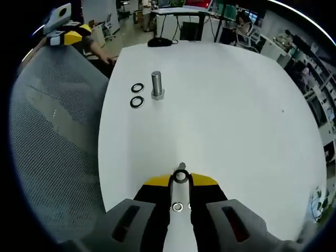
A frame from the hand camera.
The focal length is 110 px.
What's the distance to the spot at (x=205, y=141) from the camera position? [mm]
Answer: Somewhere near 221 mm.
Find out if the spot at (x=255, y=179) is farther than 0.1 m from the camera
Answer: Yep
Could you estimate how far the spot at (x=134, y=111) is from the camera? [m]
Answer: Roughly 0.245 m from the viewpoint.
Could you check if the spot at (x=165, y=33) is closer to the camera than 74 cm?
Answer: Nope
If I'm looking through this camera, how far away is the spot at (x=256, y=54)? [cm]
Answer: Somewhere near 52.2 cm.
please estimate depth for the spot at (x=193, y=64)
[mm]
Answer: Estimated at 342 mm.
